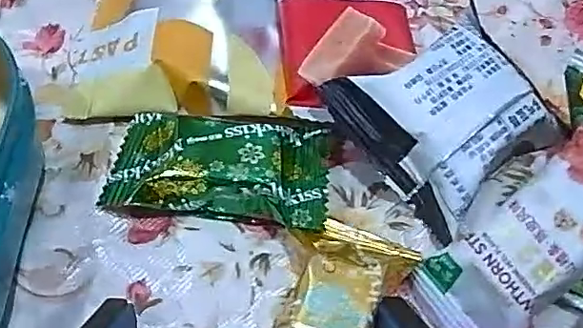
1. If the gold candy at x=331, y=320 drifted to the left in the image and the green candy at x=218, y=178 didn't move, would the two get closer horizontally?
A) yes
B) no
A)
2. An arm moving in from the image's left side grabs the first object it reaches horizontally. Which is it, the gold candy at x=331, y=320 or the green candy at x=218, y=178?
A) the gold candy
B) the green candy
B)
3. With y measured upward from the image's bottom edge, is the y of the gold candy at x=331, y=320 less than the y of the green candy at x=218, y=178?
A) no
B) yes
B)
